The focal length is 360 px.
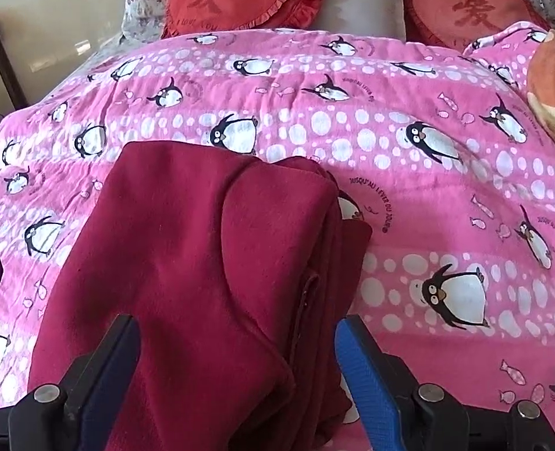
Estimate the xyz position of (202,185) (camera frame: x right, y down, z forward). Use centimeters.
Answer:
(-5.1, -2.8, 24.2)

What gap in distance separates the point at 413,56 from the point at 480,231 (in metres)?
0.272

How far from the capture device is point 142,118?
1.253 feet

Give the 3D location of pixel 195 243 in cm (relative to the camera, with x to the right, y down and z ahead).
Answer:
(-5.0, 1.1, 21.7)

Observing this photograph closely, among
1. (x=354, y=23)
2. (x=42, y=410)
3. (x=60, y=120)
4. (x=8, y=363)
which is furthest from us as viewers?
(x=354, y=23)

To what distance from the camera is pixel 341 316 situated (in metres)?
0.226

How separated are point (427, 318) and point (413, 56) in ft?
1.131

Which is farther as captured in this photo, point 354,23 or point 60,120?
point 354,23

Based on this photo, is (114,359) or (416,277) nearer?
(114,359)

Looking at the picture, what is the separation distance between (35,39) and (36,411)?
1872 mm

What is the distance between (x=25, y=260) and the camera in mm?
300

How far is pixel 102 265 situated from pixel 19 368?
0.134m

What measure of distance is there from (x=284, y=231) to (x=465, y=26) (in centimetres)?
80.3

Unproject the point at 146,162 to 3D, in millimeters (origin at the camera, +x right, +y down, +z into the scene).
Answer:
(-106, -52, 276)

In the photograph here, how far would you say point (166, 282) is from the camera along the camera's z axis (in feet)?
0.679

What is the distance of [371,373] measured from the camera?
85 mm

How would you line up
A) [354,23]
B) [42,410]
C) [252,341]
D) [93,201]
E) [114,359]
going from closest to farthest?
1. [42,410]
2. [114,359]
3. [252,341]
4. [93,201]
5. [354,23]

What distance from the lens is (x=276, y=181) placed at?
0.230 m

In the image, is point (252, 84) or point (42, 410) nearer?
point (42, 410)

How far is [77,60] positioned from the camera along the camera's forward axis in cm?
136.1

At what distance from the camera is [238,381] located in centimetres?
15.2

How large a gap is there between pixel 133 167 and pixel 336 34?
0.363 meters

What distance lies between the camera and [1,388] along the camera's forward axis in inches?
8.22
